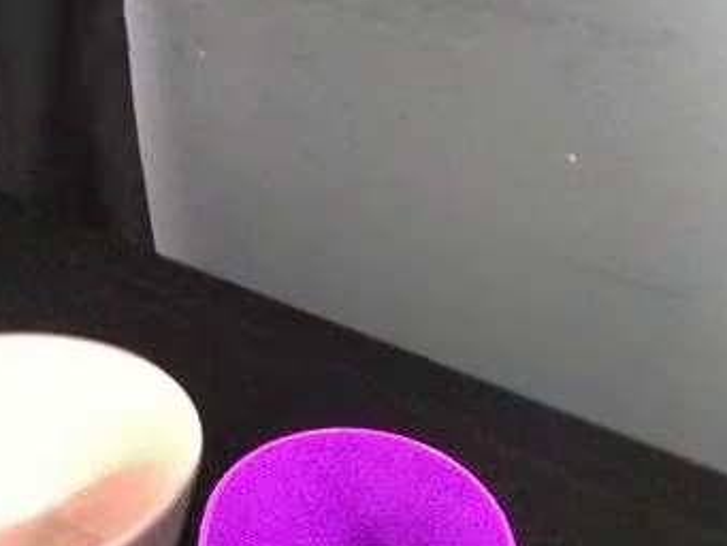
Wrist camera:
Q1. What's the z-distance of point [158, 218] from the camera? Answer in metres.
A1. Roughly 1.011 metres

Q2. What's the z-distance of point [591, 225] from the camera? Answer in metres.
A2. Roughly 0.704 metres

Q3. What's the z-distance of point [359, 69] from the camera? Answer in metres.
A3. Roughly 0.783 metres

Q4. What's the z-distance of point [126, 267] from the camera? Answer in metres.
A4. Roughly 0.540 metres

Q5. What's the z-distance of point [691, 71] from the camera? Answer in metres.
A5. Roughly 0.627 metres

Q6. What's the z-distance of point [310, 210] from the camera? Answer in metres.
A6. Roughly 0.867 metres

